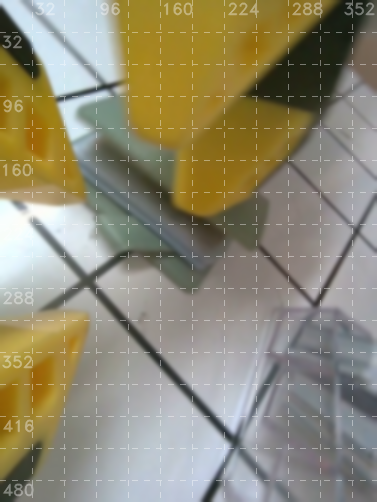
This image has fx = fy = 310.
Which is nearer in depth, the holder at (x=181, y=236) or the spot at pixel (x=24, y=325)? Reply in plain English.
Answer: Should be the spot at pixel (x=24, y=325).
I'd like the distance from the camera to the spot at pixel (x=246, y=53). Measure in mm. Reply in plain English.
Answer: 69 mm.
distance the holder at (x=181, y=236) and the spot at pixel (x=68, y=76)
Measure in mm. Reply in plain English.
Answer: That's roughly 131 mm.
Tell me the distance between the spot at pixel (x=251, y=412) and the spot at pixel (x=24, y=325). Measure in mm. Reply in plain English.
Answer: I get 115 mm.
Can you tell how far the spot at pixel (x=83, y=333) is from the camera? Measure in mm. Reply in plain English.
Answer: Depth: 84 mm.
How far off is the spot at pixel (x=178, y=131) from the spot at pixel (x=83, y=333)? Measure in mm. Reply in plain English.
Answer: They're about 58 mm apart.
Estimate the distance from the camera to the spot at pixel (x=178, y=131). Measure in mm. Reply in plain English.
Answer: It's roughly 72 mm from the lens.
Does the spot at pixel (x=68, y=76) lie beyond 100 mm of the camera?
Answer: Yep.
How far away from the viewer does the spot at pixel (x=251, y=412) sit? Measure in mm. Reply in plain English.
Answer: About 147 mm.
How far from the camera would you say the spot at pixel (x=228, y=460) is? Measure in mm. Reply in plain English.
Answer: Looks like 132 mm.
